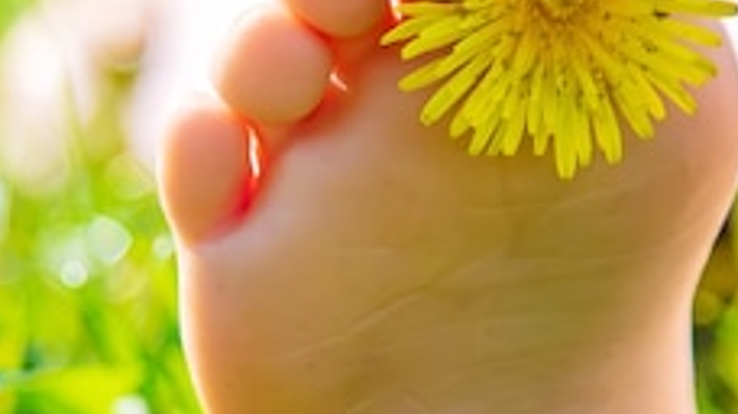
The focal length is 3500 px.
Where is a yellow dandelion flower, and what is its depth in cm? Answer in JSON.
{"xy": [555, 11], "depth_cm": 41.3}
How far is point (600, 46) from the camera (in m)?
0.413
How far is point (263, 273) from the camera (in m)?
0.425
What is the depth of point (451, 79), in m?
0.420
